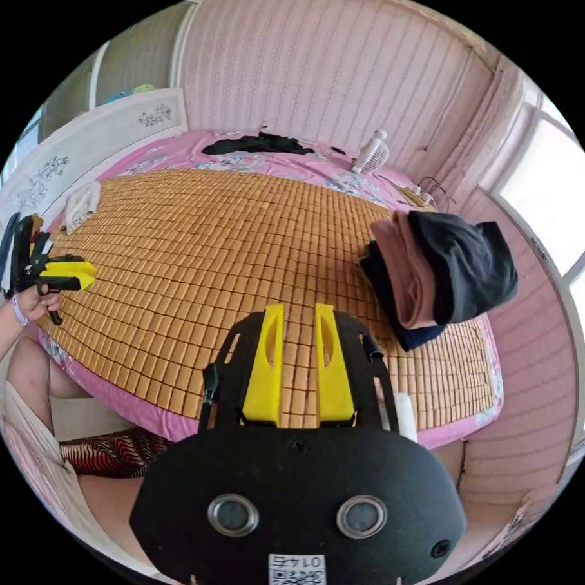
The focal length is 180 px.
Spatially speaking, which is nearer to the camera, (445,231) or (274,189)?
(445,231)

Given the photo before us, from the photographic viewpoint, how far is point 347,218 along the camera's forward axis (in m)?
0.520

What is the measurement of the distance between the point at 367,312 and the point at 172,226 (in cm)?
50.0

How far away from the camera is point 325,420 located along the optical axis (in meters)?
0.054

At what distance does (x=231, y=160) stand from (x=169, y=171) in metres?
0.279

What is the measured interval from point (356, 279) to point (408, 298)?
13.4 cm

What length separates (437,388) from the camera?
27.0 centimetres

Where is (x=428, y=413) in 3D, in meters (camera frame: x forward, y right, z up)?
(0.237, 0.264, -0.229)

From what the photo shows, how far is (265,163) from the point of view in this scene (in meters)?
0.680

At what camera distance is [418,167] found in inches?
44.92

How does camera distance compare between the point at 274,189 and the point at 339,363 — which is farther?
the point at 274,189

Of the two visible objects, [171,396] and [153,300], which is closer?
[171,396]

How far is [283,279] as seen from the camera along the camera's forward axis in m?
0.346

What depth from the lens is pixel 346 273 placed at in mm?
387

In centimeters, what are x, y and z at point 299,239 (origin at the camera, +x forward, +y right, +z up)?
(42.0, 1.7, 12.4)

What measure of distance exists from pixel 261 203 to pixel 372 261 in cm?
34.3

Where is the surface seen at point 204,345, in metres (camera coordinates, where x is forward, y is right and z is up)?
(0.253, -0.136, -0.078)

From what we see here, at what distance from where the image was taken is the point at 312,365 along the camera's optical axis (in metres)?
0.263

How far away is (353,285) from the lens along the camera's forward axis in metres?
0.371

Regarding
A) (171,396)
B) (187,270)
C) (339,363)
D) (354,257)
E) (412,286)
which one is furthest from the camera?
(354,257)

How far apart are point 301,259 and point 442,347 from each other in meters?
0.400

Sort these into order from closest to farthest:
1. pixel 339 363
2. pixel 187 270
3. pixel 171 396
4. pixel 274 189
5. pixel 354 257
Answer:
1. pixel 339 363
2. pixel 171 396
3. pixel 187 270
4. pixel 354 257
5. pixel 274 189

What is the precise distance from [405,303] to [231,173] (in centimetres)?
70.6
